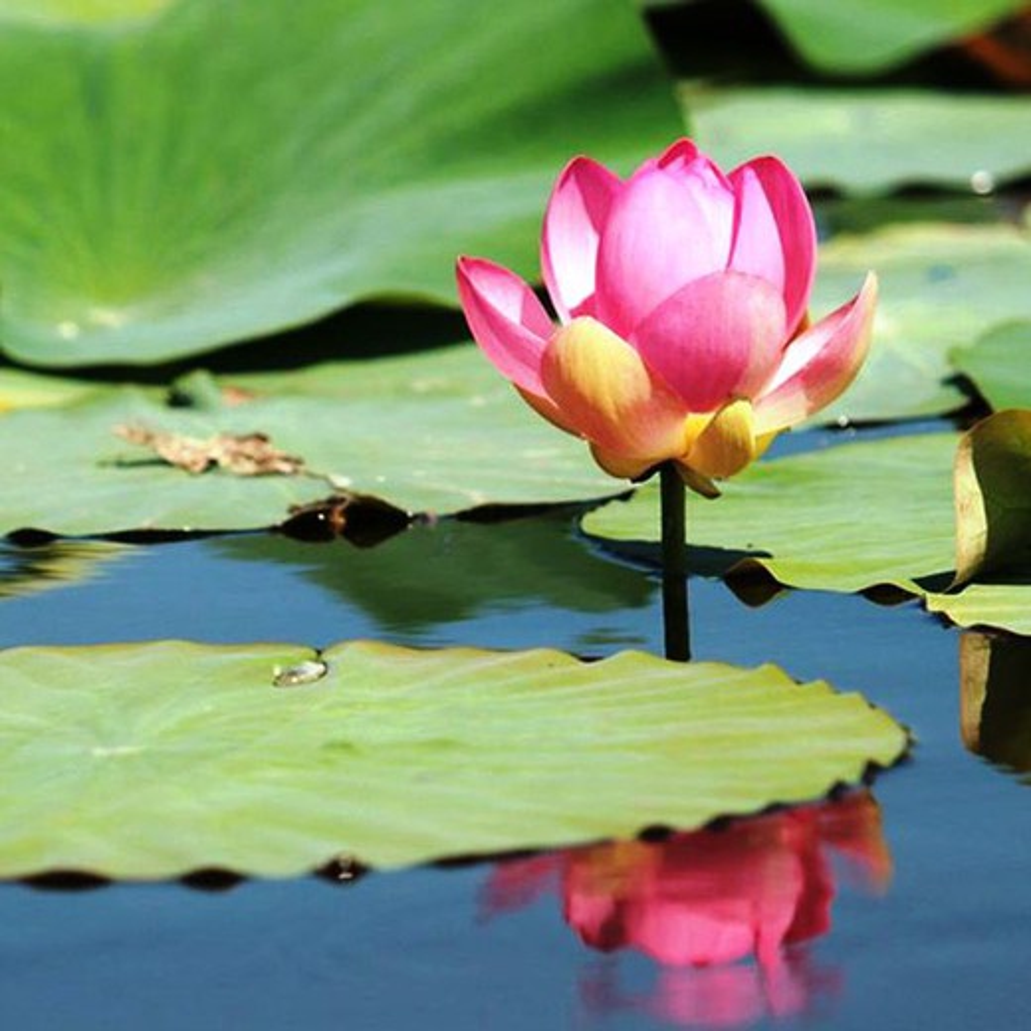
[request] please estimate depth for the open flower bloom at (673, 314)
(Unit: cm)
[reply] 140.9 cm
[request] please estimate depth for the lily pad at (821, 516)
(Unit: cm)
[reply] 161.3 cm
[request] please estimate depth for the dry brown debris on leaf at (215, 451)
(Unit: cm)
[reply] 172.5 cm
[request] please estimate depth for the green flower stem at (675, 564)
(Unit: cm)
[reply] 150.0 cm
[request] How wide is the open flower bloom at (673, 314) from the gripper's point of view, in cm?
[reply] 15.0 cm
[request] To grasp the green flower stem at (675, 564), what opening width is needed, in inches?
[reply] 0.4 in
